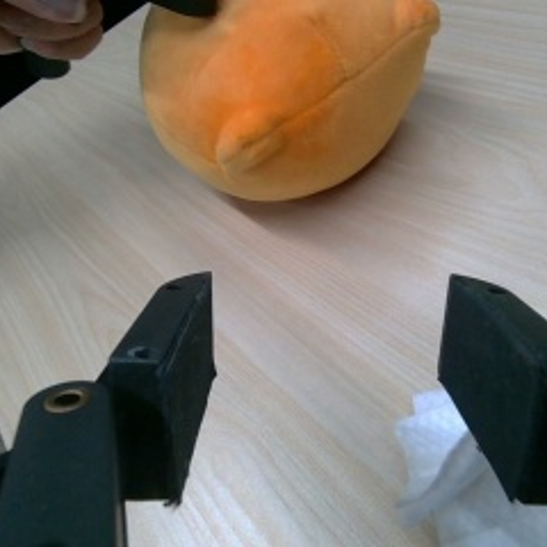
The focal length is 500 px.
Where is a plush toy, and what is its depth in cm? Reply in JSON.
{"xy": [281, 80], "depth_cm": 18.9}
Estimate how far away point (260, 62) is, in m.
0.189
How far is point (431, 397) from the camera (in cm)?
16.8
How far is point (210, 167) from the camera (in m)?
0.218
